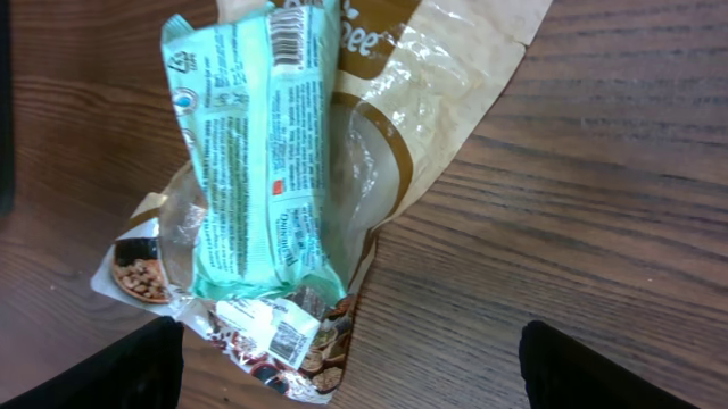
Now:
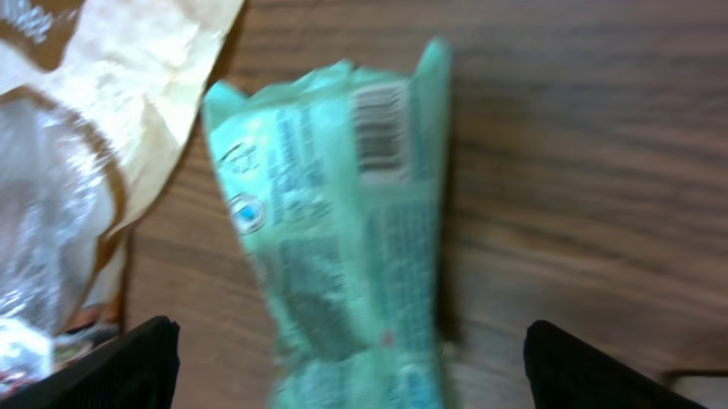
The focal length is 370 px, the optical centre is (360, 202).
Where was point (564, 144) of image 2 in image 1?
out of view
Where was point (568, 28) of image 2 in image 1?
out of view
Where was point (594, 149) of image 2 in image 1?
out of view
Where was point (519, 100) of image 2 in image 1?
out of view
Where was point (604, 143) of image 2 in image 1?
out of view
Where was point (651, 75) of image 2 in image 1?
out of view
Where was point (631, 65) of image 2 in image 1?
out of view
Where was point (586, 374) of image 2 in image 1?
on the gripper
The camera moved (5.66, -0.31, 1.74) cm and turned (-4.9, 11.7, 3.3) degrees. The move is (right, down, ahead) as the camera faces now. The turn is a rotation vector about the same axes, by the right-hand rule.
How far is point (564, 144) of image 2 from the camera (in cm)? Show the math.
Same point in image 1: out of view, so can't triangulate
Depth by eye ≈ 11.4 cm
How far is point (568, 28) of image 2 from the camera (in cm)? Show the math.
Same point in image 1: out of view, so can't triangulate
Depth by eye ≈ 10.7 cm
